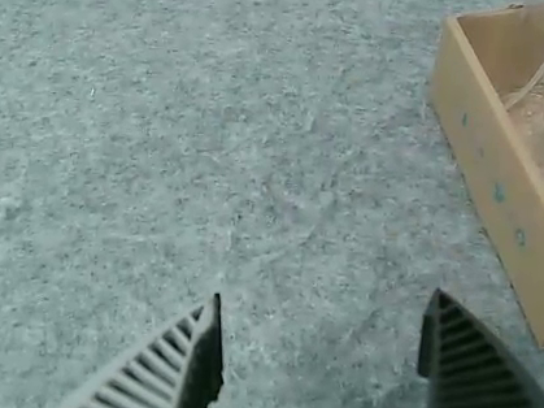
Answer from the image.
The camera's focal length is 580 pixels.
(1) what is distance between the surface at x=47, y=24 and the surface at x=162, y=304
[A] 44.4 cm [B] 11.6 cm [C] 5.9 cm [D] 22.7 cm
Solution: [D] 22.7 cm
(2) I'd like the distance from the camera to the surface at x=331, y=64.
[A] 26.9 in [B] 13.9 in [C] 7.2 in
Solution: [B] 13.9 in
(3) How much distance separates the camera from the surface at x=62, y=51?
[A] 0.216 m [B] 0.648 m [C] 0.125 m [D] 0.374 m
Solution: [D] 0.374 m
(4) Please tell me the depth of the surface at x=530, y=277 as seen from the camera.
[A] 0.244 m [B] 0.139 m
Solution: [A] 0.244 m
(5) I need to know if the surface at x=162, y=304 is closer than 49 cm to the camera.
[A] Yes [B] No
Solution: [A] Yes
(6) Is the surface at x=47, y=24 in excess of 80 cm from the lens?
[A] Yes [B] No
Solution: [B] No
